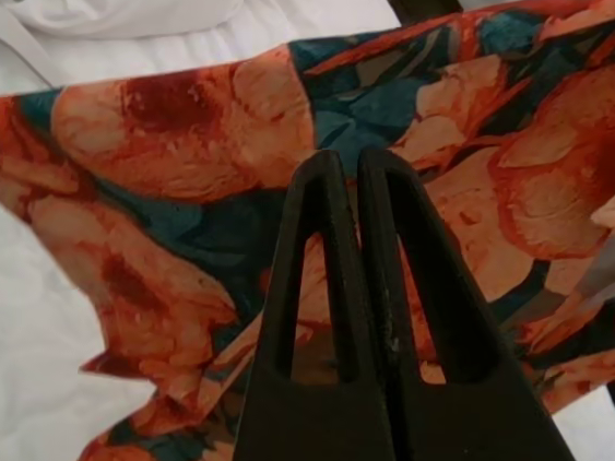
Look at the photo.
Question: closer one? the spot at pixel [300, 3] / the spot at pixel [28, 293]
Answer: That would be the spot at pixel [28, 293].

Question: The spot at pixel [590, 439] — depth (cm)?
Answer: Roughly 89.2 centimeters.

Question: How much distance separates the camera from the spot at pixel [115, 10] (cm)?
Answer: 91.2 centimeters.

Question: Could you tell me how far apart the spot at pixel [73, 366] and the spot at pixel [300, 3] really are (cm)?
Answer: The distance is about 69.1 centimeters.

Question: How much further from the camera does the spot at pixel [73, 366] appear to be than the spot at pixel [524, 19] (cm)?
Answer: It's 52.7 centimeters farther away.

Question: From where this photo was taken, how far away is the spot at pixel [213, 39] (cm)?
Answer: Maybe 102.2 centimeters.

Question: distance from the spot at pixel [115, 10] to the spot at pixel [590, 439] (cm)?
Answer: They're about 81.4 centimeters apart.

